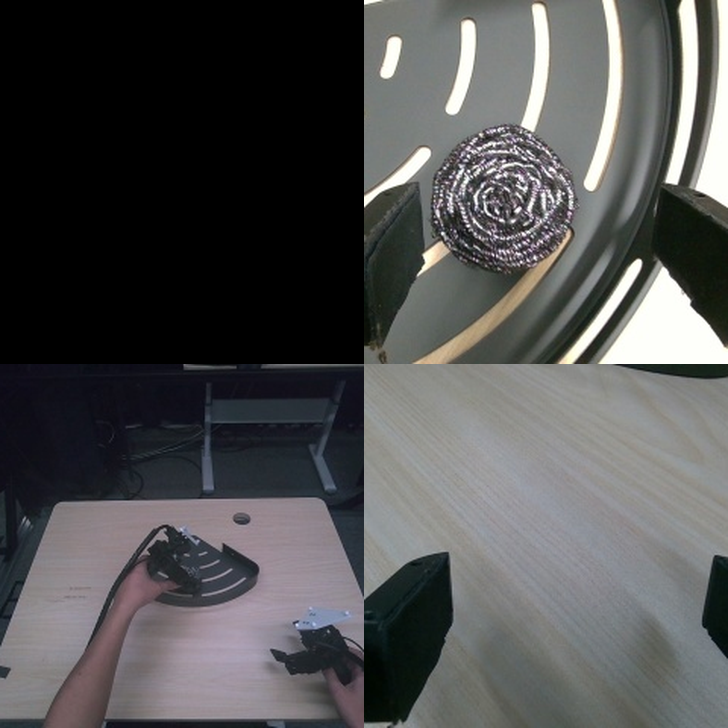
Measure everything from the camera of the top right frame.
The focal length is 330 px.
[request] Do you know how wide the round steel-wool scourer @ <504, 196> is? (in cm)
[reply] Probably around 5.7 cm.
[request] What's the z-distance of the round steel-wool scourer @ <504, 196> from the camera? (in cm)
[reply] The round steel-wool scourer @ <504, 196> sits about 12.3 cm away.
